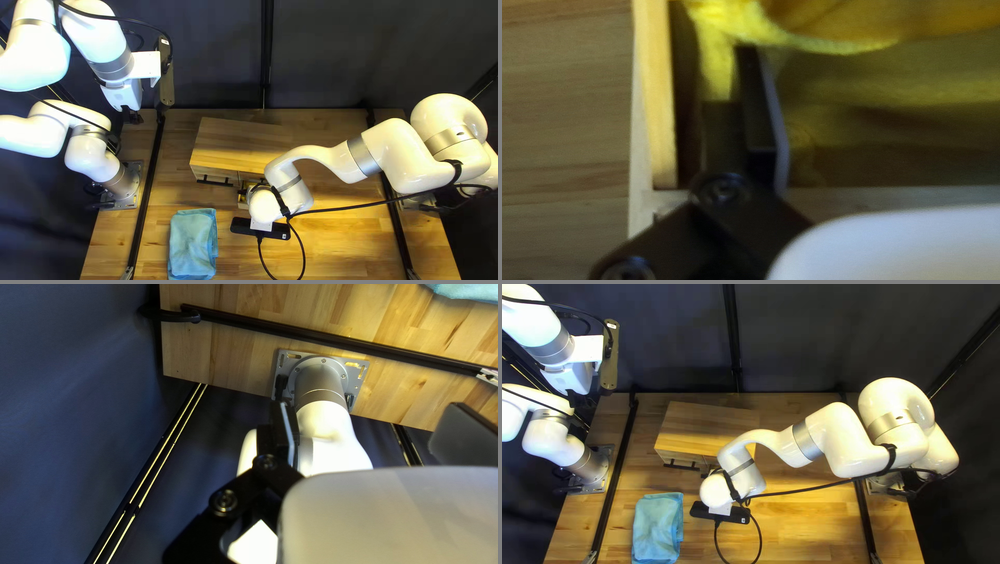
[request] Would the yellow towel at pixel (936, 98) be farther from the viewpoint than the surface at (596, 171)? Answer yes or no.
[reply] no
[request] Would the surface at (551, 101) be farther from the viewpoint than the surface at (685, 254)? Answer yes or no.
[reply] yes
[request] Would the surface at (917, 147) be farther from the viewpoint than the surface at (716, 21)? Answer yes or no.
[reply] yes
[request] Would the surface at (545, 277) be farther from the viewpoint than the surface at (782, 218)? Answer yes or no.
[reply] yes
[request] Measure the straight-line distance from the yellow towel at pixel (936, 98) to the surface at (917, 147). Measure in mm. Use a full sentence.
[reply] The straight-line distance between the yellow towel at pixel (936, 98) and the surface at (917, 147) is 20 mm.
